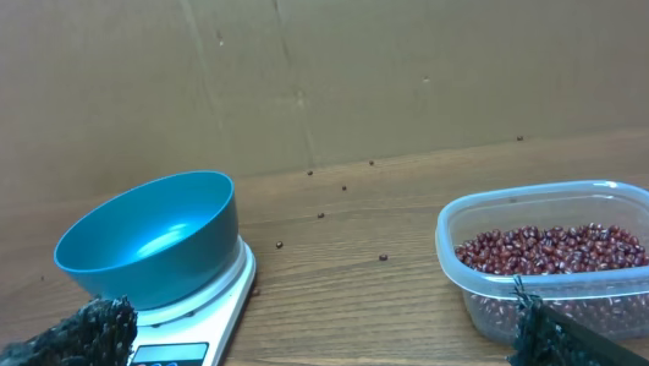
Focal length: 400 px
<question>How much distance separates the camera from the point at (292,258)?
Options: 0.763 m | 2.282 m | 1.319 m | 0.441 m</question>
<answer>0.441 m</answer>
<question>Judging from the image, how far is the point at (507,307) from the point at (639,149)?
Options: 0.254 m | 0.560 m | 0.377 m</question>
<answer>0.377 m</answer>
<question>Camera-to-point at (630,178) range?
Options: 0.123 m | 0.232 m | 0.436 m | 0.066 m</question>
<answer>0.436 m</answer>
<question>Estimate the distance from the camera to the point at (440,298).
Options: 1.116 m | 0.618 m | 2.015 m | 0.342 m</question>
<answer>0.342 m</answer>
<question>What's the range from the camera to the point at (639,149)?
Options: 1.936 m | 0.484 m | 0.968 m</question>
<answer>0.484 m</answer>
